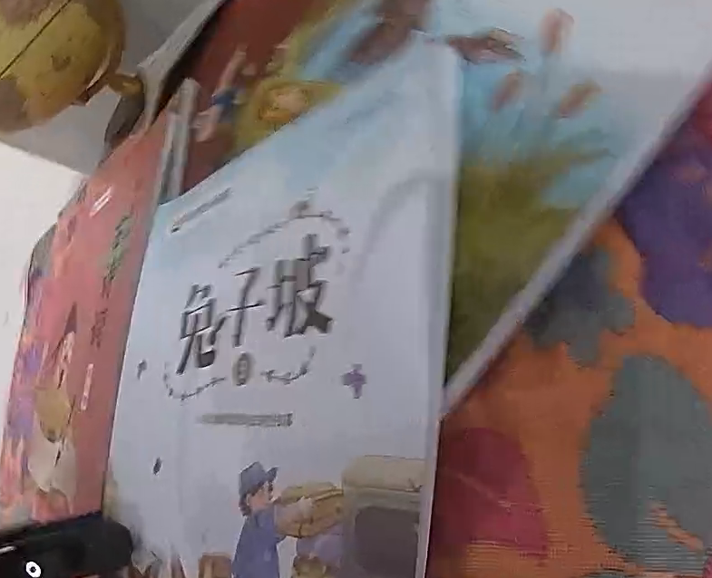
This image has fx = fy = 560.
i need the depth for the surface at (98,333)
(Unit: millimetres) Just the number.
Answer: 303
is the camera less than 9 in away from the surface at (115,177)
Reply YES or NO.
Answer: NO
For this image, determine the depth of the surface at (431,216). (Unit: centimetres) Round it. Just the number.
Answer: 13
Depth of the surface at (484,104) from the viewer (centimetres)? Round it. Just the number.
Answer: 14
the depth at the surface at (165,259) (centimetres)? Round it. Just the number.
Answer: 22
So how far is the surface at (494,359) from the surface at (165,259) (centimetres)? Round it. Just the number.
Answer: 15
